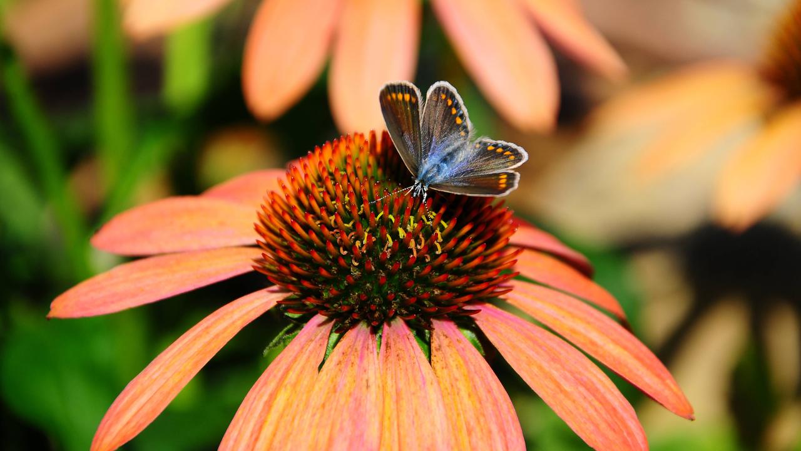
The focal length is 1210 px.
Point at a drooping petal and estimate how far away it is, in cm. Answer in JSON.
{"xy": [151, 281], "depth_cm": 18.7}
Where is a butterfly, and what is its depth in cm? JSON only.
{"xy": [446, 143], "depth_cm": 18.8}
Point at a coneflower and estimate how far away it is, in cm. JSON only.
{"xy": [372, 311], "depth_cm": 18.2}
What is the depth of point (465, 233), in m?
0.194
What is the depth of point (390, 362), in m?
0.174
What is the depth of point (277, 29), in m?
0.222
